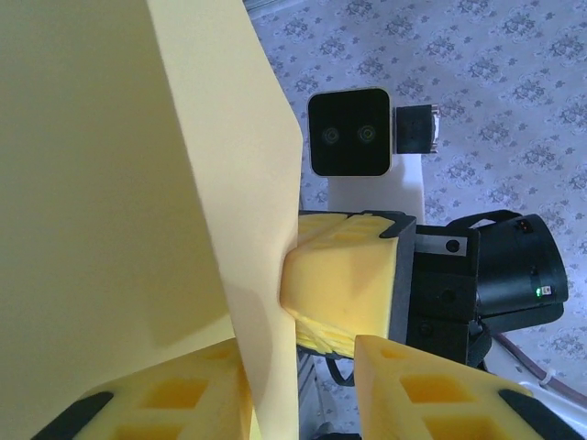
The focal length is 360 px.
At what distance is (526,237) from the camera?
21.0 centimetres

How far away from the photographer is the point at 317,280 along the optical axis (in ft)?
0.337

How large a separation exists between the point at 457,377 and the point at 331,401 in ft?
2.549

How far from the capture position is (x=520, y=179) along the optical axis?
60.7 cm

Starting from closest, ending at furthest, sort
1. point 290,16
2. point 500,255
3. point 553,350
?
point 500,255 < point 553,350 < point 290,16

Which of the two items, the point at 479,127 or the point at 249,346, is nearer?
the point at 249,346

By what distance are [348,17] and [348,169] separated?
0.628m

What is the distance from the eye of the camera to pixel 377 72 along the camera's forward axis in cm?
67.9

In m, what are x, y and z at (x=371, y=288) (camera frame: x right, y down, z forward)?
(0.022, 0.020, 0.108)

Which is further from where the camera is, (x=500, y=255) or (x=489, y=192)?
(x=489, y=192)

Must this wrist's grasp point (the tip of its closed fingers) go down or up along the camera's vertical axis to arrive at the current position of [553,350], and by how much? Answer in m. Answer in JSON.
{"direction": "down", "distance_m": 0.170}

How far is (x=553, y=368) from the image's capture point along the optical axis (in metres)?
0.547

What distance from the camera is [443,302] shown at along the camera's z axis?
0.158 m

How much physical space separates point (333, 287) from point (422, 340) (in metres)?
0.077

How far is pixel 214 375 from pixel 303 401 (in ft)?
2.162

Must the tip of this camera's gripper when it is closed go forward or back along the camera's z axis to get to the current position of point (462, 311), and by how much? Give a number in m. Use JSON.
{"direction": "forward", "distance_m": 0.061}

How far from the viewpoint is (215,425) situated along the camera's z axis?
2.21 inches

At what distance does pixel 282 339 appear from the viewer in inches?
4.02

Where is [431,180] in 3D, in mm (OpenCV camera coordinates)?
(245, -74, 660)

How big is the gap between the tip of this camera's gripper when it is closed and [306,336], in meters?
0.032

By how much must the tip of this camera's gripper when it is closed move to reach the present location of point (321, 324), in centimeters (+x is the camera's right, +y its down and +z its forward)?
(0.5, -0.5, 1.1)

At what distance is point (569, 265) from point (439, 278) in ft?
1.816

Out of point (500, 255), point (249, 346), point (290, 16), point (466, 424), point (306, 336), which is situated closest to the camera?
point (466, 424)

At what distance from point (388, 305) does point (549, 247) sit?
5.90 inches

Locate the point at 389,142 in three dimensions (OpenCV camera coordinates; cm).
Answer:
(4.3, -3.7, 17.0)

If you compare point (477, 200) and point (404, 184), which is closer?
point (404, 184)

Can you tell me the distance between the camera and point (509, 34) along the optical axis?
60.9 cm
